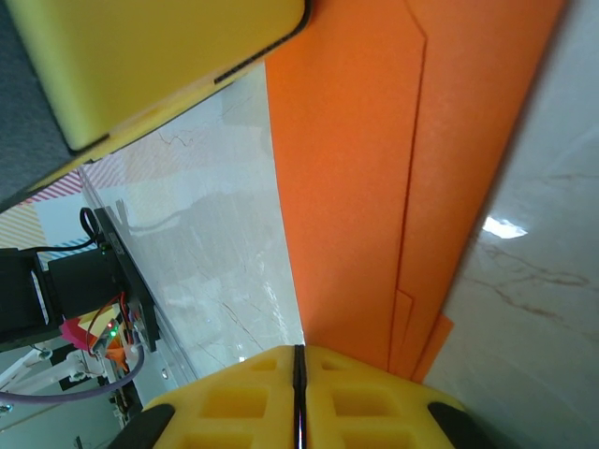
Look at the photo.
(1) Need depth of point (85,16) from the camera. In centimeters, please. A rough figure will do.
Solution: 4 centimeters
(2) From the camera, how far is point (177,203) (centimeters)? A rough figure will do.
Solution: 17 centimeters
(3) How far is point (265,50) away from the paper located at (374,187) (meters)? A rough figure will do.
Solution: 0.03 meters
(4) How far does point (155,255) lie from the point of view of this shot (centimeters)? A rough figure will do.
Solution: 25 centimeters
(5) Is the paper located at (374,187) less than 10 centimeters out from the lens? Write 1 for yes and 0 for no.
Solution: 1
